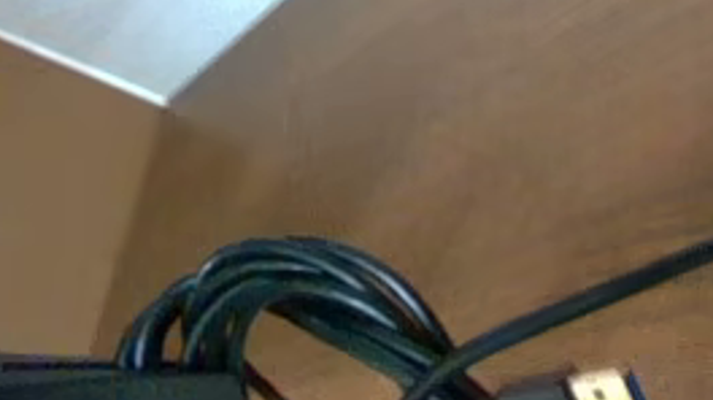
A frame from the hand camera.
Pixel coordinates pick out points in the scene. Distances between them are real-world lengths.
[request] How far would I have to move to get from the point at (576, 331) to the point at (95, 287) in a straight line?
[reply] 31 inches
[request] What depth would a depth sensor at the camera report for the point at (220, 47)?
[reply] 40 inches
[request] I need the depth offset of the point at (90, 274) relative to the point at (576, 331), please.
[reply] 26 inches
[request] How far is the point at (33, 93) to the point at (220, 47)?
[reply] 9 inches
[request] Is the point at (36, 117) nearer to the camera than the point at (352, 58), or the other way round?
[reply] The point at (352, 58)
[request] Depth to the point at (95, 287), please.
[reply] 42 inches
[request] Can you tell how far the point at (33, 93) is from the camera?
[reply] 43 inches
[request] The point at (36, 117) to the point at (90, 274), how far?
[reply] 8 inches
